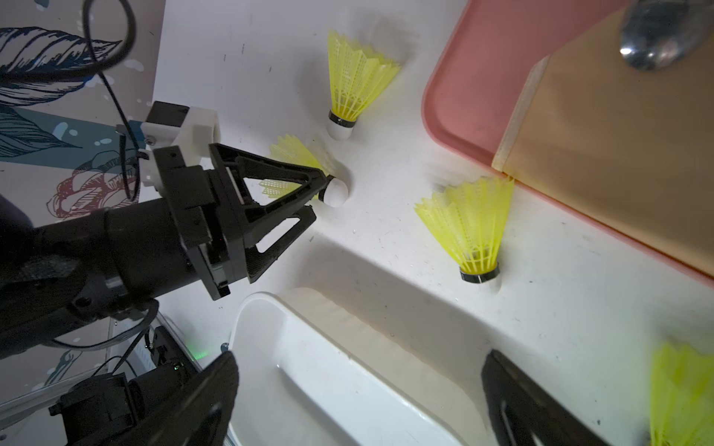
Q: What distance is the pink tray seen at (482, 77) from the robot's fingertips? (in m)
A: 0.198 m
